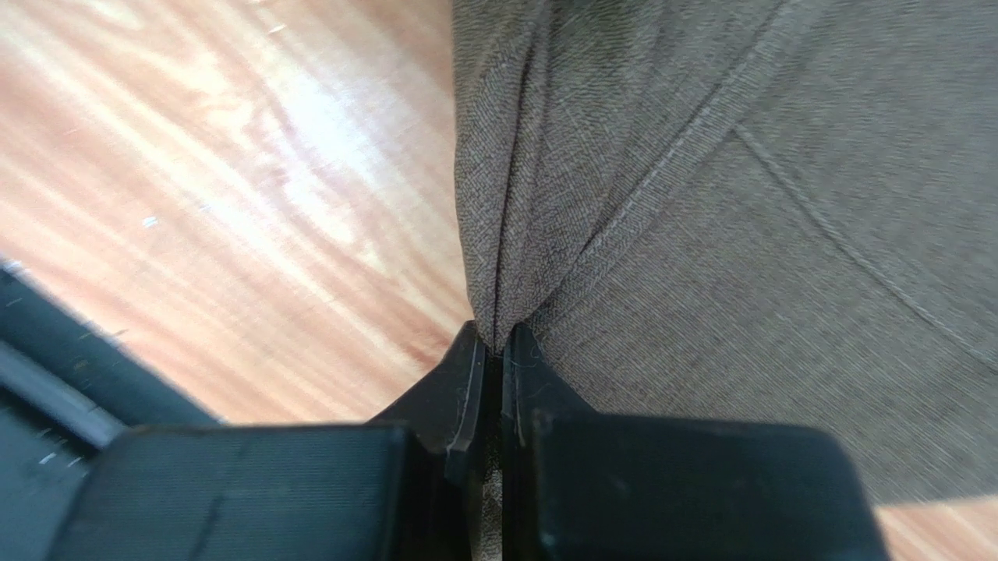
[request] how much do we shift the wrist sideways to center the fingers on the cloth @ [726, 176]
(in m)
[reply] 0.069 to the right
[request] How far in front of the tool tip does the cloth sit along the gripper's pointing direction, ignoring sideways offset? (in m)
[reply] 0.034
